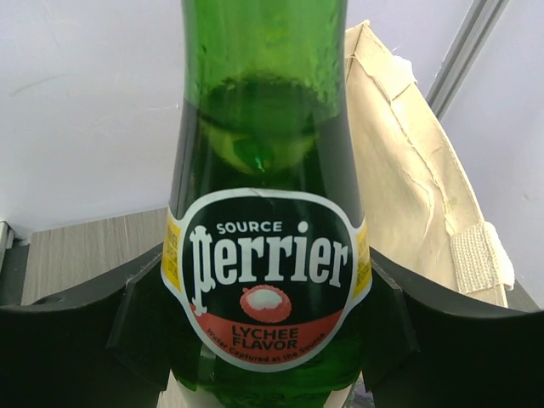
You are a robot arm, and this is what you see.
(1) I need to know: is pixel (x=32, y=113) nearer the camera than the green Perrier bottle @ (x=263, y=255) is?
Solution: No
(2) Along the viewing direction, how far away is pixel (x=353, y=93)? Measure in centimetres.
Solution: Approximately 35.7 cm.
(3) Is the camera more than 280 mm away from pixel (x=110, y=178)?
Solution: Yes
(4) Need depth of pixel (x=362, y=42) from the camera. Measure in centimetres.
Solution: About 32.9 cm from the camera.
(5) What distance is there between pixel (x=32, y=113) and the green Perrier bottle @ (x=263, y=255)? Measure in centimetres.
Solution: It comes to 44.4 cm.
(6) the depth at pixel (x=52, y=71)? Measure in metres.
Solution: Around 0.364 m.
